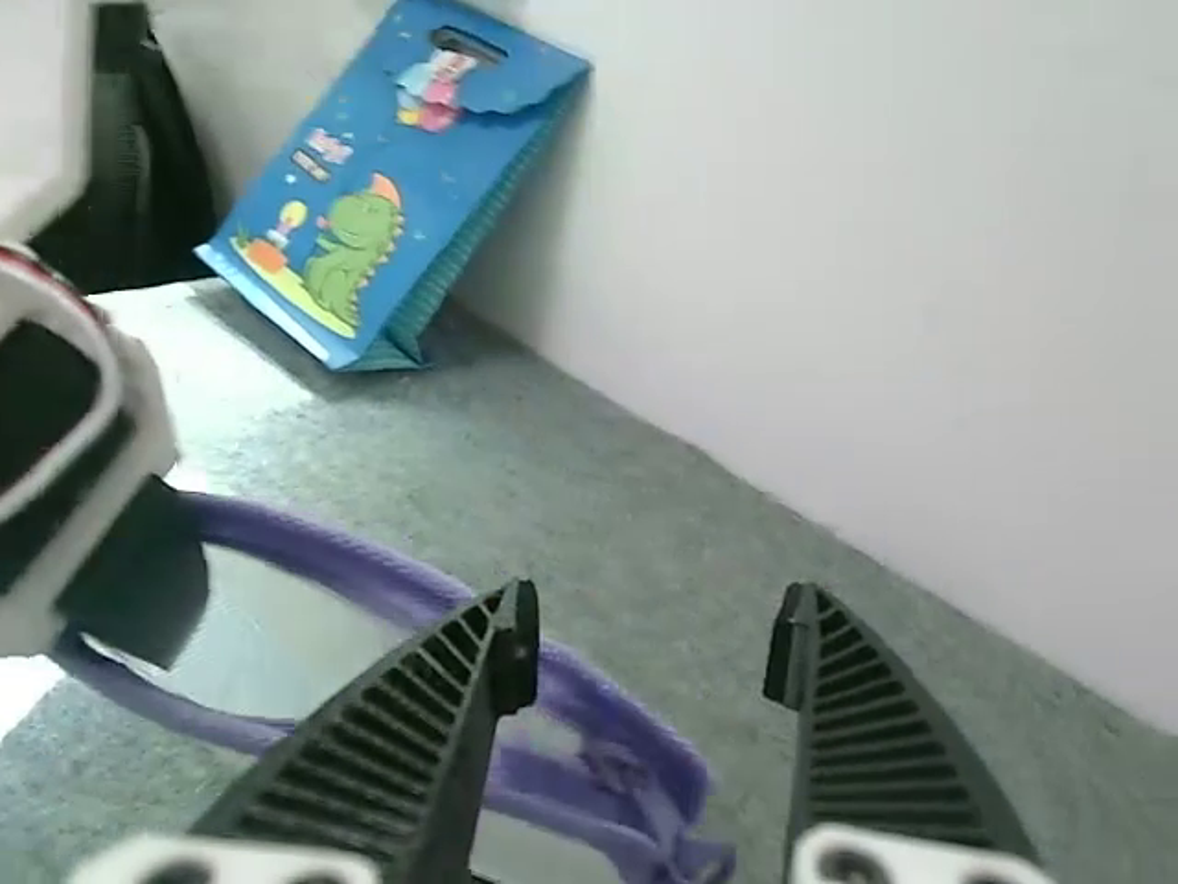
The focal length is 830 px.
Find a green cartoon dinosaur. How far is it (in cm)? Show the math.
Position in the image: (365, 220)
Opposite edges: (324, 308), (384, 177)
Apparent size = sqrt((384 - 324)^2 + (308 - 177)^2) = 144 px
Physical size: about 9.4 cm
Depth = focal length * physical size / apparent size = 830 * 9.4 / 144 = 54.2 cm
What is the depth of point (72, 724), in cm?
32.8
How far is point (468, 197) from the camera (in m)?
0.52
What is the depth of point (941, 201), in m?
0.41
